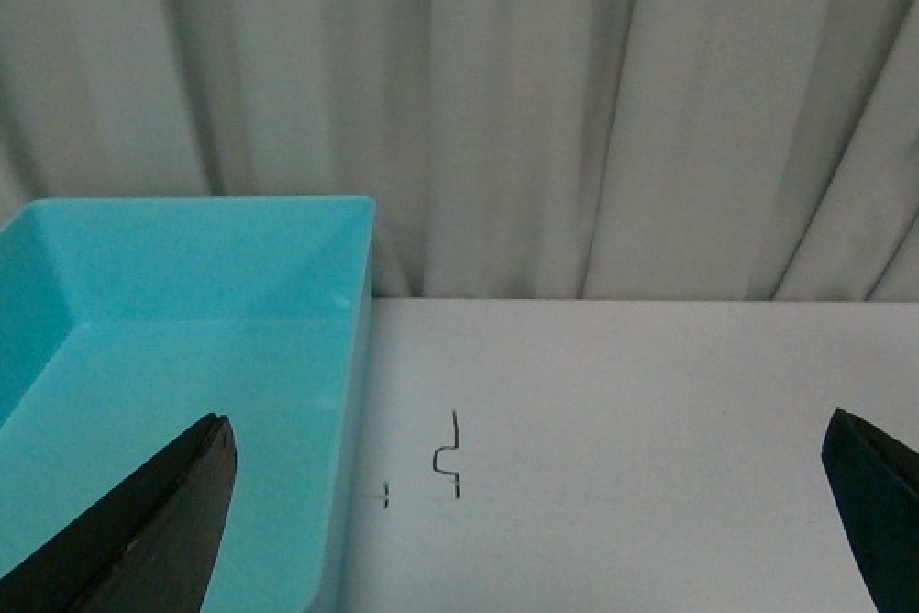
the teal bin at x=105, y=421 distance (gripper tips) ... 43.6 centimeters
